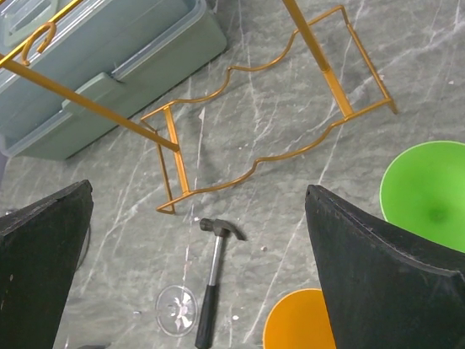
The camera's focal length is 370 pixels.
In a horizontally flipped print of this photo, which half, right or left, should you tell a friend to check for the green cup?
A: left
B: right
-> A
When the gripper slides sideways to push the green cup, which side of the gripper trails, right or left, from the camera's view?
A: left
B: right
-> A
